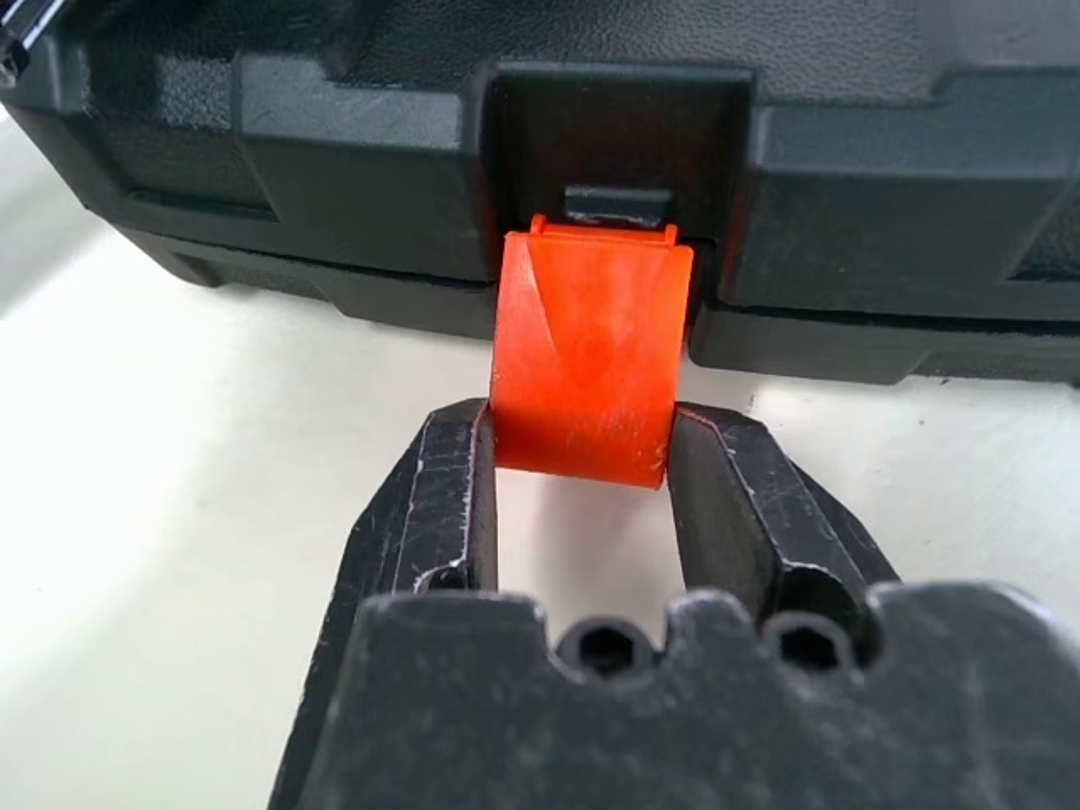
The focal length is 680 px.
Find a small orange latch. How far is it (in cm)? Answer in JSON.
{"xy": [591, 321], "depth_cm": 9.6}
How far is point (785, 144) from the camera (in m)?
0.08
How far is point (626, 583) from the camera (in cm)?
12.8
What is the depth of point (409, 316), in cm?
13.9
